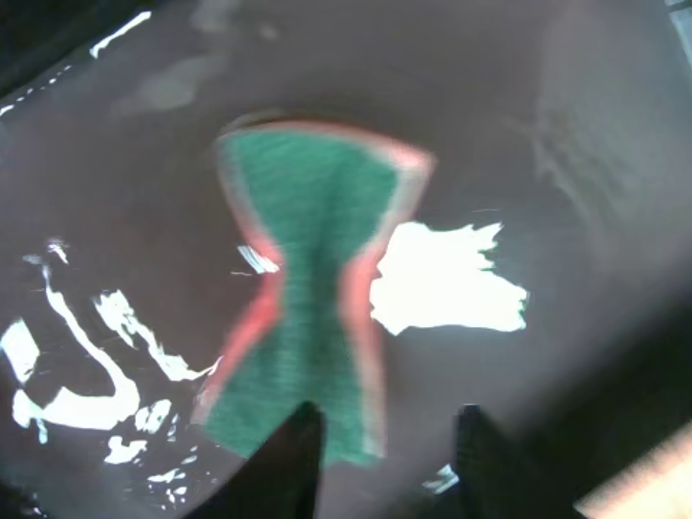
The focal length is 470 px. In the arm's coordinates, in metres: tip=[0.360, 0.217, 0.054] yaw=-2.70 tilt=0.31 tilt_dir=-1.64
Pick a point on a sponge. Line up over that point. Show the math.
Sponge: pixel (322, 179)
Where the gripper would land: (358, 334)
Gap right in the image ≈ -0.010 m
Gap up in the image ≈ 0.049 m
Image right, in the arm's axes = (cos(yaw), sin(yaw)) = (cos(-2.70), sin(-2.70)) = (-0.904, -0.427)
Image up, in the arm's axes = (-sin(yaw), cos(yaw)) = (0.427, -0.904)
Move = gap right × image right + gap up × image up = -0.010 × (-0.904, -0.427) + 0.049 × (0.427, -0.904) = (0.030, -0.040) m
Goal = tip + move = (0.360, 0.217) + (0.030, -0.040) = (0.390, 0.177) m
Distance to move = √(0.030² + (-0.040)²) = 0.050 m
Lined up before the move (within 0.02 m)? 0.050 ≥ 0.02, so no
